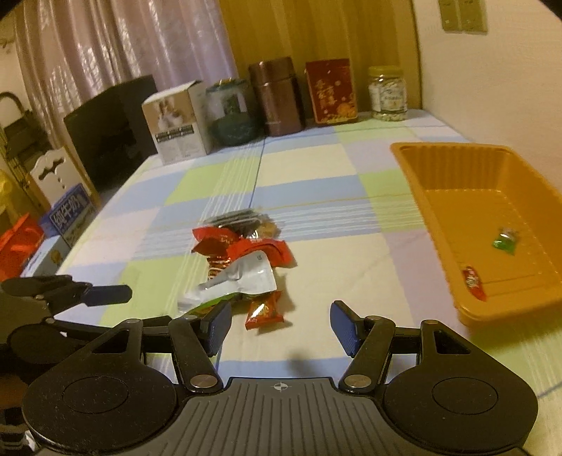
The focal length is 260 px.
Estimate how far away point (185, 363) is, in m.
0.064
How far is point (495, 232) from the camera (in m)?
0.242
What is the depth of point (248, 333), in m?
0.227
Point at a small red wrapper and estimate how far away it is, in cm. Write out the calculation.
Pixel: (262, 312)
Endpoints: (259, 295), (266, 324)
Size in pixels = √((266 − 259)² + (324 − 295)²) = 30 px
Actual size ≈ 2.7 cm
Distance = focal length × actual size ÷ size in pixels = 260 × 2.7 ÷ 30 = 23.4 cm
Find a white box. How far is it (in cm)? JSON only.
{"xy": [174, 113], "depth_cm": 53.7}
